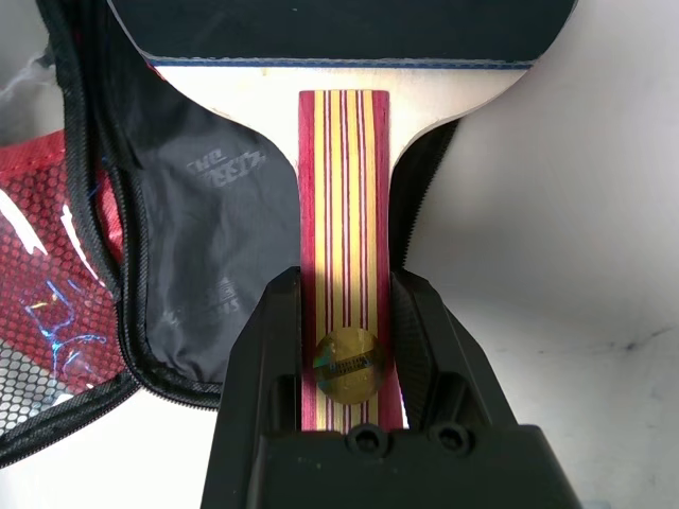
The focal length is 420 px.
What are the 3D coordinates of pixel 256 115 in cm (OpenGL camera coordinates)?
(-2.2, 4.0, -11.9)

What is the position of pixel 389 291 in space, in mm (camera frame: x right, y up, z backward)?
(16, -11, -121)

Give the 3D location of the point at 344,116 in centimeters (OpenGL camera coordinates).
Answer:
(0.3, 3.9, -11.7)

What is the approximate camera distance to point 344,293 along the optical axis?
4.69 inches

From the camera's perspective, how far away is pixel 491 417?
0.245 feet

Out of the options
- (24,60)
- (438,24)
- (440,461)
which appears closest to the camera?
(440,461)

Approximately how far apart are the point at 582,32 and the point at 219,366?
0.182 m

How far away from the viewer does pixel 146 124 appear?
0.517 ft

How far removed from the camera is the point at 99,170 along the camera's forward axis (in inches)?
6.15

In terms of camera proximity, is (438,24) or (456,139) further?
(456,139)

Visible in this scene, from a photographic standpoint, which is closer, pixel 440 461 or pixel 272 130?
pixel 440 461

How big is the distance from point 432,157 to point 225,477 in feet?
0.424

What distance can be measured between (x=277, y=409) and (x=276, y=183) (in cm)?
9.7

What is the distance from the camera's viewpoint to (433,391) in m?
0.087

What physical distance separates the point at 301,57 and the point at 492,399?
9.9 centimetres

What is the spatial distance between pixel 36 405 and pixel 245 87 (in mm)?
155

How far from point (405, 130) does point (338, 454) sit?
0.295ft

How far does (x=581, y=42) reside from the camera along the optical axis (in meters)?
0.144

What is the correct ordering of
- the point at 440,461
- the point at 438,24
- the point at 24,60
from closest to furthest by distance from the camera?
the point at 440,461 → the point at 438,24 → the point at 24,60

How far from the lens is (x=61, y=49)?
0.151m

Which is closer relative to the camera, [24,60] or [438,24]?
[438,24]

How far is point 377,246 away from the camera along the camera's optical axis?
0.119 meters

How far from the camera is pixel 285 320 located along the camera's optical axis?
9.5cm
